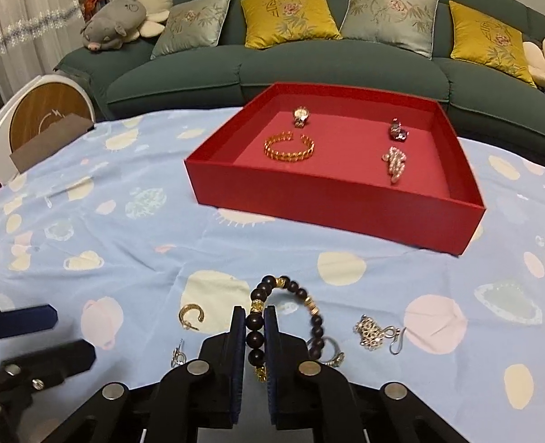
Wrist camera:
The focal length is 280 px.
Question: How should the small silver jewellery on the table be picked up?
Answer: Gently, with a light grip

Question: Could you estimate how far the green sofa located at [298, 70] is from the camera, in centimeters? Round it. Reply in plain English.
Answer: 81 cm, roughly.

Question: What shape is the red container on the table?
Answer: The red container is rectangular.

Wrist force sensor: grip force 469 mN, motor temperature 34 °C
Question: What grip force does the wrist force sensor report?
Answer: The wrist force sensor reports a grip force of 469 mN.

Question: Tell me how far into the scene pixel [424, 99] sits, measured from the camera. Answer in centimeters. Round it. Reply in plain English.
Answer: 31 cm from the camera.

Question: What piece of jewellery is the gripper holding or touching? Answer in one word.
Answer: Bracelet

